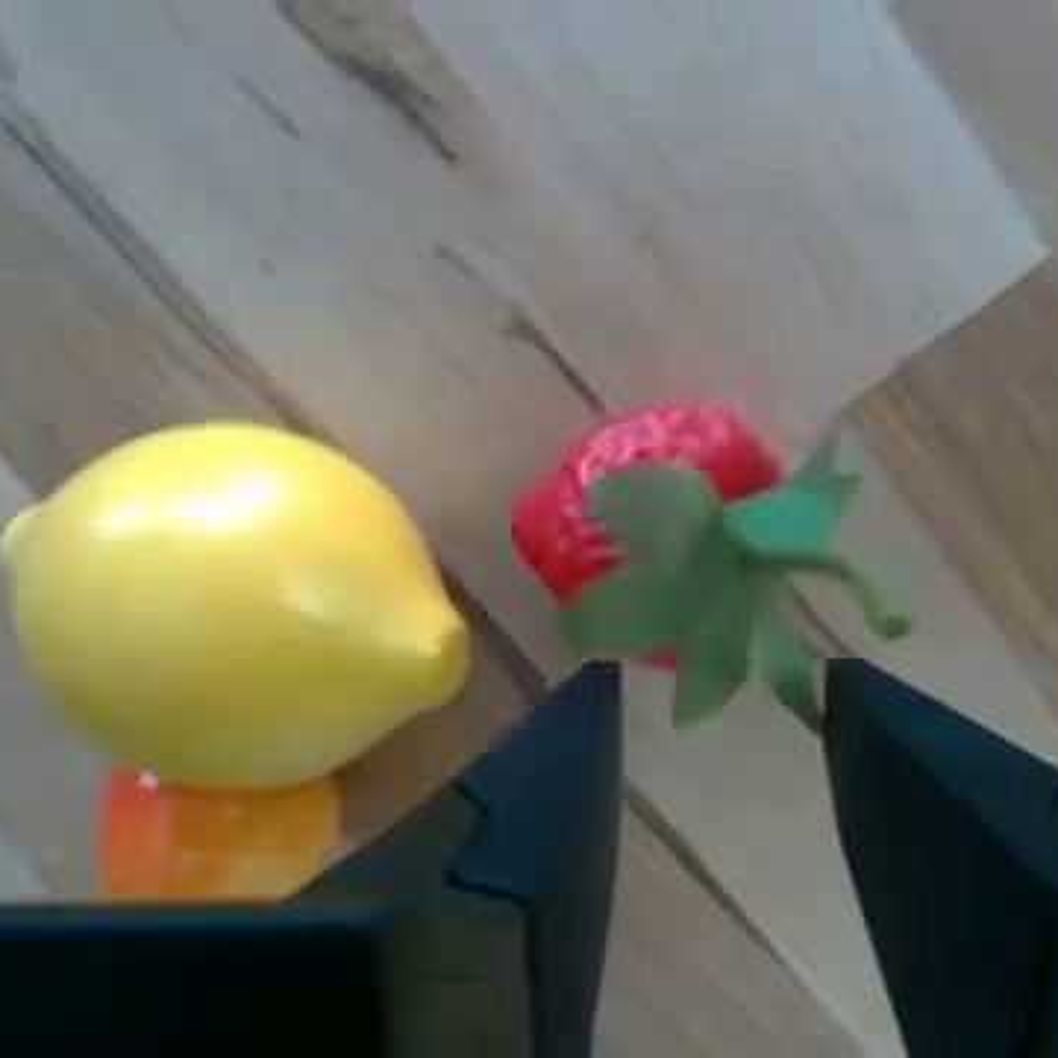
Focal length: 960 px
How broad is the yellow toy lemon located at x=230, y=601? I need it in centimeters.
About 4.5 centimeters across.
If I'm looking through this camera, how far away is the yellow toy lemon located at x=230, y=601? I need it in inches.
Around 4.0 inches.
